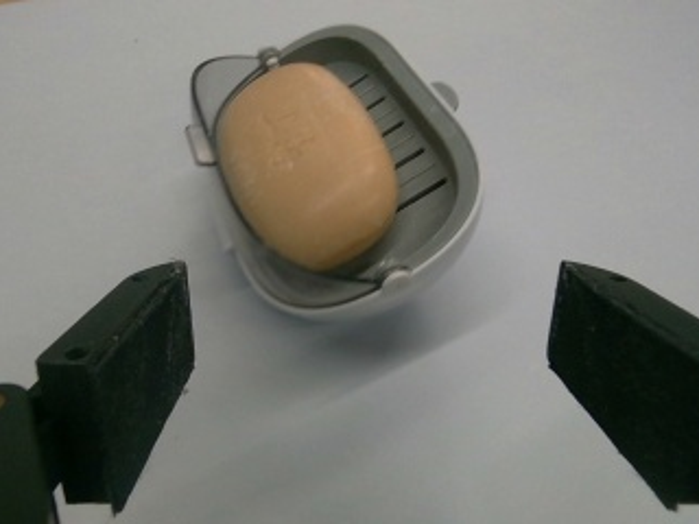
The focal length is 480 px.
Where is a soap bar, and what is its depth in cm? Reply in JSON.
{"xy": [306, 164], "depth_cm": 15.6}
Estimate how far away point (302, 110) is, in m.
0.164
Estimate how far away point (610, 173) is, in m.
0.238
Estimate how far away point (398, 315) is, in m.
0.189
